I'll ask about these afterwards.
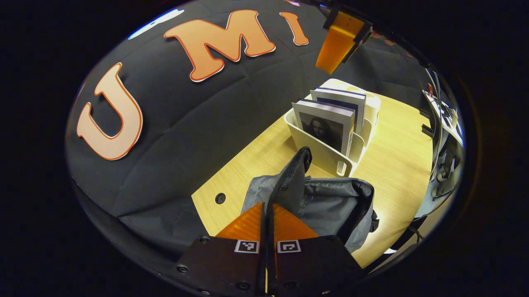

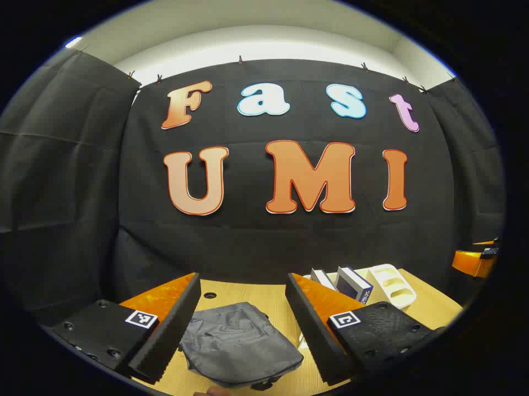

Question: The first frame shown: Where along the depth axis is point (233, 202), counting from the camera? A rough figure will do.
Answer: Somewhere near 48 cm.

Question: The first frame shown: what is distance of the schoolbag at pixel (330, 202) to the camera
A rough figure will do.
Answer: 32 cm, roughly.

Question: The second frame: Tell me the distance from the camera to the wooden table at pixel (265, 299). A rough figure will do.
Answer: It's 64 cm away.

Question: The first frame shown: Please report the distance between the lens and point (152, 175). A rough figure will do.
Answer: That's 38 cm.

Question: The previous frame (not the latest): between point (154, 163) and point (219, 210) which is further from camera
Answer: I'd go with point (219, 210).

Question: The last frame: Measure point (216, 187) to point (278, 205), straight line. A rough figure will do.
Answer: ~26 cm

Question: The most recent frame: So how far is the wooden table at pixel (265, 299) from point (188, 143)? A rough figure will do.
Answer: Somewhere around 84 cm.

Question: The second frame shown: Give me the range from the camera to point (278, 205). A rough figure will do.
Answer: 69 cm, roughly.

